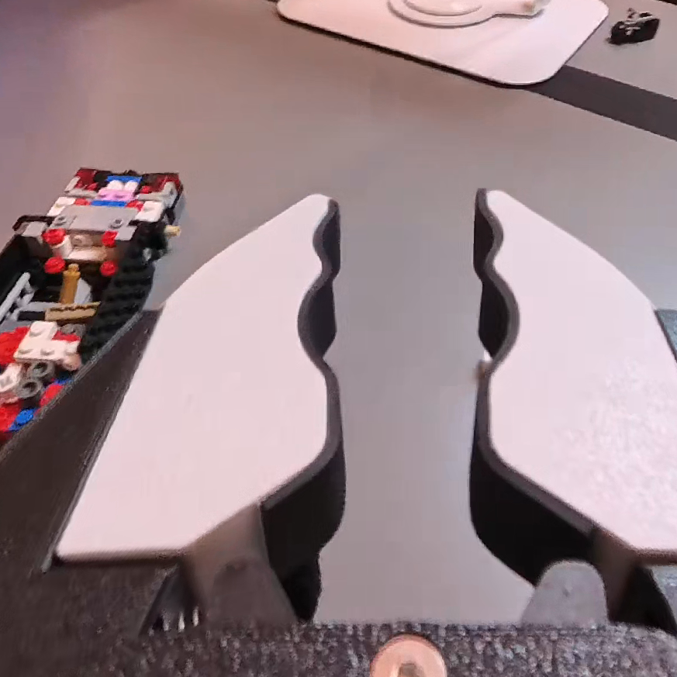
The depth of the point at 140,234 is 27.0cm.
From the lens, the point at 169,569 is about 6.8cm away.
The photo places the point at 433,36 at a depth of 41.5cm.
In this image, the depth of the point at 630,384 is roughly 7.9cm.
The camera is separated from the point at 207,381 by 8.6cm.
